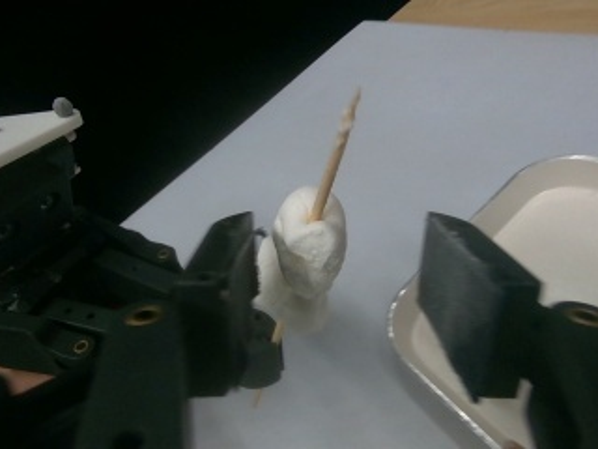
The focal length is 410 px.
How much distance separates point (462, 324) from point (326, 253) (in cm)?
4.5

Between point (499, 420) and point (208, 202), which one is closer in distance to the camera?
point (499, 420)

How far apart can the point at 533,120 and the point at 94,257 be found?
0.28 meters

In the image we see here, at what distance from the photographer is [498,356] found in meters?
0.07

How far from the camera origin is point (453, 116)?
31.6 centimetres

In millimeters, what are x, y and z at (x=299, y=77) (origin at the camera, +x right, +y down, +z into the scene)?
(1, -177, 489)

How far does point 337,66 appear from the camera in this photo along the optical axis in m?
0.46

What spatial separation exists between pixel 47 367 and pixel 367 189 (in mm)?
230

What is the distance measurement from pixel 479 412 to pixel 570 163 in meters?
0.14

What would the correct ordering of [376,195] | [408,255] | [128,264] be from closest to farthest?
[128,264], [408,255], [376,195]

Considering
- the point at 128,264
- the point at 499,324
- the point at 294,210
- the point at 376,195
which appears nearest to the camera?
the point at 499,324

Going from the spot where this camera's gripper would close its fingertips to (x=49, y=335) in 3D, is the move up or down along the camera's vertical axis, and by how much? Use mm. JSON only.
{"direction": "down", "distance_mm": 33}

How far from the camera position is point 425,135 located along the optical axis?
1.042 ft

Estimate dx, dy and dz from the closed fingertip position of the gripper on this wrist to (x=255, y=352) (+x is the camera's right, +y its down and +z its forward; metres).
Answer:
(-0.024, 0.037, 0.025)

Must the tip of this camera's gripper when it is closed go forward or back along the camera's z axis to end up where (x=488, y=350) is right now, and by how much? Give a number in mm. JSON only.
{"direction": "back", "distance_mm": 40}

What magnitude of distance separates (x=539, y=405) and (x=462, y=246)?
32mm

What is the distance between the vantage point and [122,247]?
0.584 feet

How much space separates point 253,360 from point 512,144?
229 mm

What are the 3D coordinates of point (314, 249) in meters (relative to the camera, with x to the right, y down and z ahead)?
(0.005, 0.007, 0.117)

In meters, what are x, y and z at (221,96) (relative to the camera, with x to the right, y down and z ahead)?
(-0.162, -0.267, 0.846)

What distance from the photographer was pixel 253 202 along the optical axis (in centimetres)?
36.7

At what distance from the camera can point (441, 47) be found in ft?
1.27

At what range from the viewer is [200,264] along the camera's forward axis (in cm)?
7.8

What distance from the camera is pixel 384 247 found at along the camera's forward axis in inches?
10.50

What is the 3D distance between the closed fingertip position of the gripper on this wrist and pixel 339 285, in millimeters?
157

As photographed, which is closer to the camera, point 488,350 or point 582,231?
point 488,350

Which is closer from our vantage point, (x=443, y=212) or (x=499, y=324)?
(x=499, y=324)
